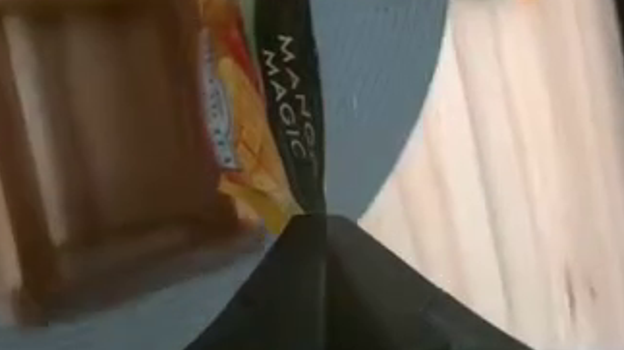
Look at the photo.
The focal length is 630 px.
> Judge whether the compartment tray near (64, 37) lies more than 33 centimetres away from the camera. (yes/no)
no
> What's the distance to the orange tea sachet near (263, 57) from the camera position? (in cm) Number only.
11.5
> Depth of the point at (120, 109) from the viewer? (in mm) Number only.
208
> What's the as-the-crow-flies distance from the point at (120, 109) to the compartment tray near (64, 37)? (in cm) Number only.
3.0
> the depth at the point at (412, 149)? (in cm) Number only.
29.3
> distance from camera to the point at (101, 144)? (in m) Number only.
0.205
